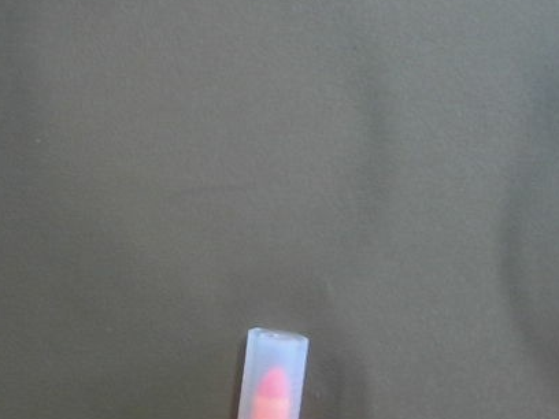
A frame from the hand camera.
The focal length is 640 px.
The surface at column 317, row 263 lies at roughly 17 cm from the camera.
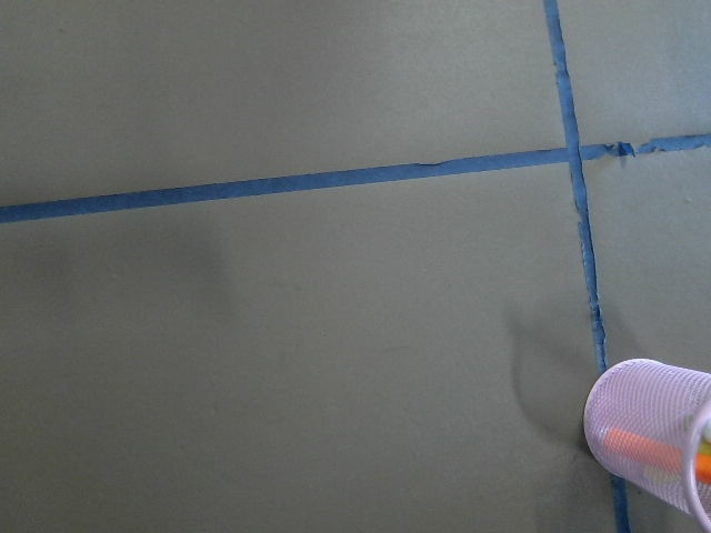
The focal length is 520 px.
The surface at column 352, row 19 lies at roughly 34 cm from the camera.
